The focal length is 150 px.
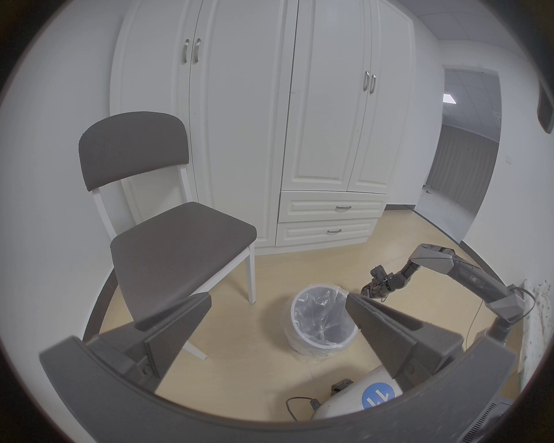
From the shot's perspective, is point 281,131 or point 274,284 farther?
point 274,284

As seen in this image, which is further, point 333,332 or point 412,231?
point 412,231

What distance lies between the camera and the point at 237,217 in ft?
2.497

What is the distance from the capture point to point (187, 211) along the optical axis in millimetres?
503

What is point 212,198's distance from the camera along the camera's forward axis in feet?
2.217

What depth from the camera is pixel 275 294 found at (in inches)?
28.66

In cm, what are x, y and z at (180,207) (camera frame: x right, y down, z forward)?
(-37.8, -5.9, 52.5)

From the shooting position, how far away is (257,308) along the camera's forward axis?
25.50 inches

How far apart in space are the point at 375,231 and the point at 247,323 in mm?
1368

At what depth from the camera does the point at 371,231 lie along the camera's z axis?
1070 mm

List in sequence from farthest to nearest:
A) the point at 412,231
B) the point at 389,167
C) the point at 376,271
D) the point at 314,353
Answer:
1. the point at 412,231
2. the point at 389,167
3. the point at 376,271
4. the point at 314,353

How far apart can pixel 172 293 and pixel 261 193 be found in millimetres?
567

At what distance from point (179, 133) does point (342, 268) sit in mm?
1113

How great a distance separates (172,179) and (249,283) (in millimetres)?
564

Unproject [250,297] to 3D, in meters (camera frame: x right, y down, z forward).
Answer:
(-0.117, 0.345, 0.637)

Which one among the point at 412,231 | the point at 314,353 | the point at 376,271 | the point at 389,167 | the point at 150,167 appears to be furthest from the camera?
the point at 412,231

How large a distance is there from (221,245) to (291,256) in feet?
2.189

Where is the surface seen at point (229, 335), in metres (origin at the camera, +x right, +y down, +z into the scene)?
(-0.199, 0.482, 0.522)

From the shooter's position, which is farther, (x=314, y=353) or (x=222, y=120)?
(x=222, y=120)

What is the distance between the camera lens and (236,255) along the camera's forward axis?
1.244 ft

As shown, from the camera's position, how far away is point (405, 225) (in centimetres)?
145.5

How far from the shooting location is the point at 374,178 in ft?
2.639

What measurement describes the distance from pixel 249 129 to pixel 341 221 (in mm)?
757
